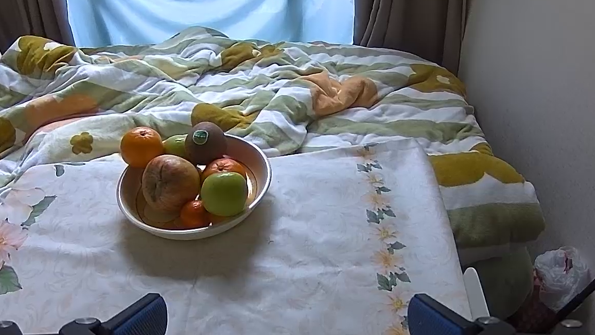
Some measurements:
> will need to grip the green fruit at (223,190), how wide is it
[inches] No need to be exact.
Around 2 inches
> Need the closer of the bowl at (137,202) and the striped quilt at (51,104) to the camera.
The bowl
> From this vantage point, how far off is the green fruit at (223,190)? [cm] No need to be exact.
Around 41 centimeters
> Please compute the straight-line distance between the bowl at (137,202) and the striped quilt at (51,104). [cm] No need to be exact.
Around 74 centimeters
